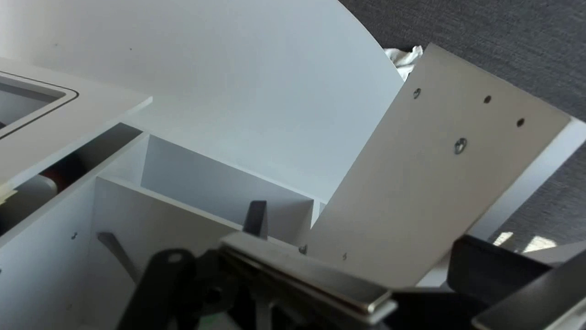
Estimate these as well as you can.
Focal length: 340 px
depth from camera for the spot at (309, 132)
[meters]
0.490m
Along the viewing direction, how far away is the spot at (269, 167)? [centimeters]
52.3cm
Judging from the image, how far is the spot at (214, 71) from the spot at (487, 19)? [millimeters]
952mm
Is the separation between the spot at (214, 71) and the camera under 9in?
No
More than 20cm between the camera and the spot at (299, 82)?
Yes
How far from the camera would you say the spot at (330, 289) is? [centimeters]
8.0cm
